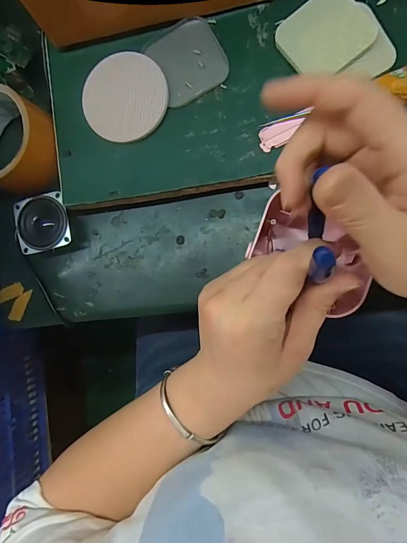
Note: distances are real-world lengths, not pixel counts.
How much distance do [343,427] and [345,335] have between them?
0.157 metres

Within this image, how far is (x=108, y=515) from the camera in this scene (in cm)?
26.7

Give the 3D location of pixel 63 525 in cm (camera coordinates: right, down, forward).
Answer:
(-10.5, 19.0, 25.3)

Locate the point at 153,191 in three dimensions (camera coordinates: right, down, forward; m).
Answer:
(-0.045, -0.071, 0.300)

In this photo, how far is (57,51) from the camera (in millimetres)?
316

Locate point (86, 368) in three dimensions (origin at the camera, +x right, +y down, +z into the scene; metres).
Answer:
(-0.344, 0.286, 0.997)

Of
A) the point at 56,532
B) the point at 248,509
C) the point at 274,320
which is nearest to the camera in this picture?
the point at 274,320

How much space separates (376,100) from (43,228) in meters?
0.295

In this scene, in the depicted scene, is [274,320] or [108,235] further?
[108,235]

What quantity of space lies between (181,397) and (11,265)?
0.234 metres

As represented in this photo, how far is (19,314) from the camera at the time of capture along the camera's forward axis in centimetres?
34.1

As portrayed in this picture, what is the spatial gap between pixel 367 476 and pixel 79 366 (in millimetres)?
908

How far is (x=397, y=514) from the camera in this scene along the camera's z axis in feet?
0.630

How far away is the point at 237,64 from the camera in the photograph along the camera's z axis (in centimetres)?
29.4

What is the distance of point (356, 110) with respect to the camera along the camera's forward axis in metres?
0.155

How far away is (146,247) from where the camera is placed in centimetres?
32.6

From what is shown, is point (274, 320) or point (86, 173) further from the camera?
point (86, 173)

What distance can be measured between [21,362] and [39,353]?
0.060 meters

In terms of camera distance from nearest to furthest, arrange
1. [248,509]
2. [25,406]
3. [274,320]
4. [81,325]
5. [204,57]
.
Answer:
[274,320] → [248,509] → [204,57] → [25,406] → [81,325]

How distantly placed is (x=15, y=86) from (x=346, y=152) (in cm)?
32.7

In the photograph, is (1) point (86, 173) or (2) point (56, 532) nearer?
(2) point (56, 532)

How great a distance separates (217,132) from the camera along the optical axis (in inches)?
11.62

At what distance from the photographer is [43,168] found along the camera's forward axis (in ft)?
1.163
